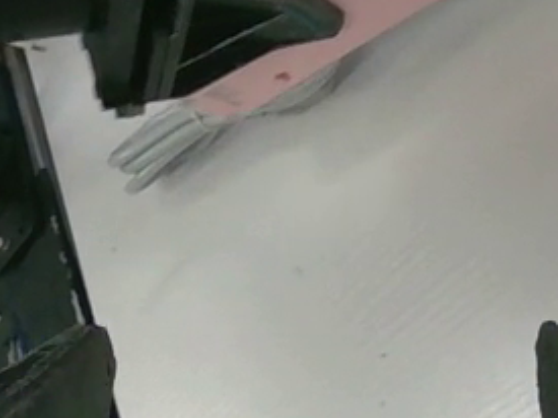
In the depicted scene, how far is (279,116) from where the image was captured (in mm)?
472

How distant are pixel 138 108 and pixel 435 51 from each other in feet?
0.505

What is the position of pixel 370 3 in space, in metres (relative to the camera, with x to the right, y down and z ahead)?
(0.036, -0.079, 0.340)

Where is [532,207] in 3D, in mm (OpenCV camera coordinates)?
(101, 0, 345)

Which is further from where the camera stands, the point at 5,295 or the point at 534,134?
the point at 5,295

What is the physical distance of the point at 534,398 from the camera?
0.321 metres

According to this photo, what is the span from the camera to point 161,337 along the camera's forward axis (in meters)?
0.492

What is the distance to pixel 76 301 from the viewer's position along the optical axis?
0.563m

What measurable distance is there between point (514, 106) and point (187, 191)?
8.42 inches

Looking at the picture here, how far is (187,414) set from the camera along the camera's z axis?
1.505 feet

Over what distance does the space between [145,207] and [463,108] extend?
0.747 feet

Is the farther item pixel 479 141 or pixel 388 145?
pixel 388 145

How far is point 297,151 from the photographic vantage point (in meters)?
0.455

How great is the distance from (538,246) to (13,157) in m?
0.442

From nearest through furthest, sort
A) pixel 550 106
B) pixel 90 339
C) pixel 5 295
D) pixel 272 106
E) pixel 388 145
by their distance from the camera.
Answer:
pixel 90 339
pixel 550 106
pixel 388 145
pixel 272 106
pixel 5 295

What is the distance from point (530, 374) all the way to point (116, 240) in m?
0.304

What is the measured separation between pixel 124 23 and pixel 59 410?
0.560ft

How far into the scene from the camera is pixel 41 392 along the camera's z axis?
0.377 feet

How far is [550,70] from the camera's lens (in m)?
0.357

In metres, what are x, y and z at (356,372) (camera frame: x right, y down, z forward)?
(0.035, 0.072, 0.386)

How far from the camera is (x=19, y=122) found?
0.673m

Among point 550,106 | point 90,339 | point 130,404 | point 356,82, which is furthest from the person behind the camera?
point 130,404
